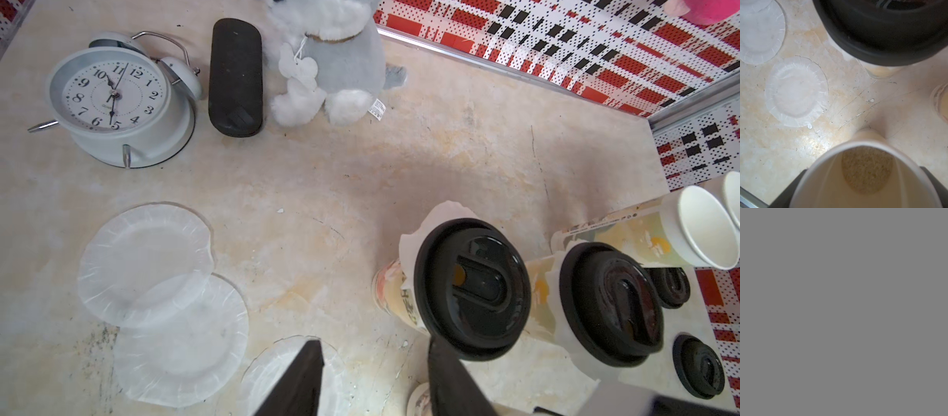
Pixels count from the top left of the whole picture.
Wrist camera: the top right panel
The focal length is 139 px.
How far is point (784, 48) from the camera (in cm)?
25.1
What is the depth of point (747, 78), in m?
0.256
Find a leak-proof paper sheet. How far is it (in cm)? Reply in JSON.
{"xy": [796, 92], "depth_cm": 24.9}
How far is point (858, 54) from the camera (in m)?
0.070
